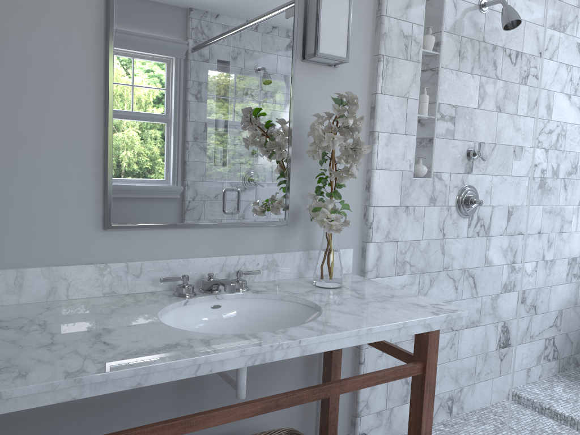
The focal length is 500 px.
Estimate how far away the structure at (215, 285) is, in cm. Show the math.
Edge pixels: (159, 280), (260, 273)
Actual size ≈ 35.7 cm
Size in the image = √((260 − 159)² + (280 − 273)²) = 101 px
Distance from the camera = focal length × actual size ÷ size in the image = 500 × 35.7 ÷ 101 = 176.7 cm
